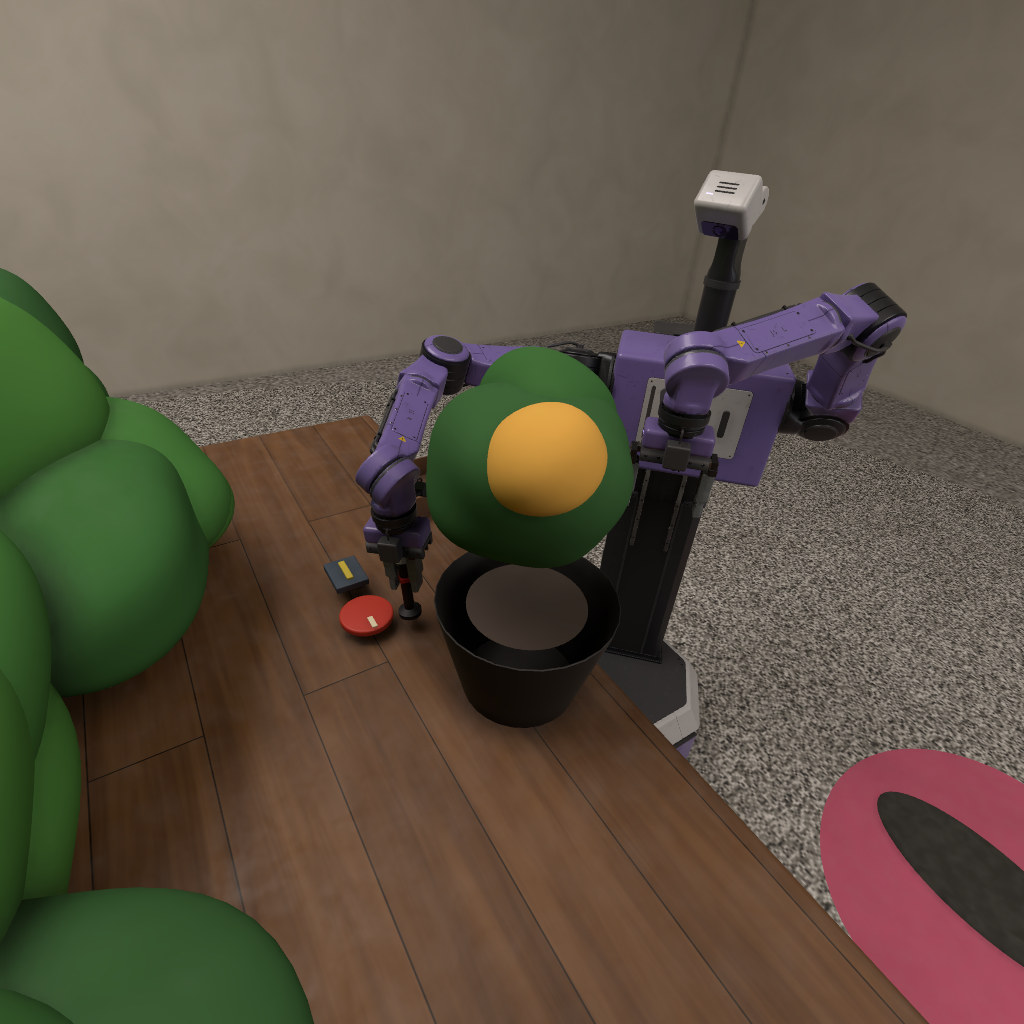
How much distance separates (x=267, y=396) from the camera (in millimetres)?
3742

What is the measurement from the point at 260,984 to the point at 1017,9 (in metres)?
5.292

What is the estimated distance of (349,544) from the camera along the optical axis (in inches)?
47.64

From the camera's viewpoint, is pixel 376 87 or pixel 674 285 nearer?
pixel 376 87

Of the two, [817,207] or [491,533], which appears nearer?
[491,533]

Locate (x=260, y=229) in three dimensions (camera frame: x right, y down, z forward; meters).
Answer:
(-1.526, -1.715, 3.542)

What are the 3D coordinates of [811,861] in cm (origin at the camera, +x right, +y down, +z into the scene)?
(81.2, 94.8, 158.3)

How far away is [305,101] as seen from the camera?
3.337 metres

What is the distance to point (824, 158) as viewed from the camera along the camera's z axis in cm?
439.1

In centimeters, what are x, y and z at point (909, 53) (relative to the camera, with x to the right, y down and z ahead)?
(258.4, -298.1, 379.4)

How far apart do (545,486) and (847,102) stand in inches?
203.78

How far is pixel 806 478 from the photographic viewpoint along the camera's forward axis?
3319mm

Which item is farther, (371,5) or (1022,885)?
(371,5)

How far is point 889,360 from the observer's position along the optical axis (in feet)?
14.354

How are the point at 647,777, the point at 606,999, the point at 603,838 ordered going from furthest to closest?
the point at 647,777
the point at 603,838
the point at 606,999

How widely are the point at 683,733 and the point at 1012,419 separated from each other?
3760 millimetres

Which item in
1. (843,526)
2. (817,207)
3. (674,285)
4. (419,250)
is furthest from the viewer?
(674,285)

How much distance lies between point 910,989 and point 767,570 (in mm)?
1526

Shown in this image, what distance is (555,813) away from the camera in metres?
0.776

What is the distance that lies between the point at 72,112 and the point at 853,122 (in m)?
4.845

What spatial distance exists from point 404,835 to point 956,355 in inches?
189.04

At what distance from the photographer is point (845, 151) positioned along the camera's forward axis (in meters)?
4.259

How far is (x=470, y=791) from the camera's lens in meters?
0.793
